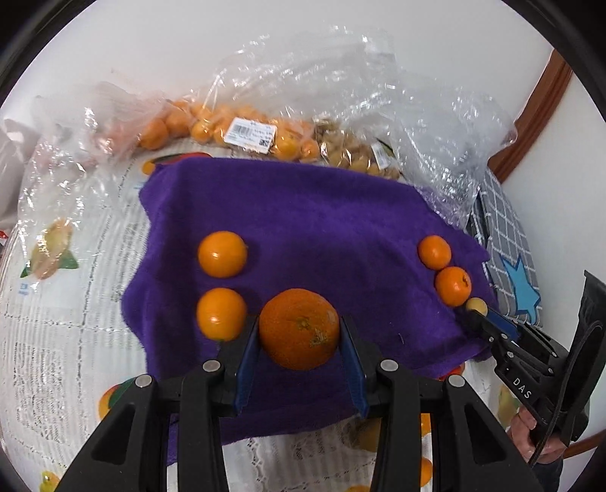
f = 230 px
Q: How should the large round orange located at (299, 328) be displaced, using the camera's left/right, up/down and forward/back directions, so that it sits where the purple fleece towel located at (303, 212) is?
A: 4 mm to the right, 78 mm up, 124 mm forward.
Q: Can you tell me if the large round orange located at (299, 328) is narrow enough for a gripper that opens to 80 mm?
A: Yes.
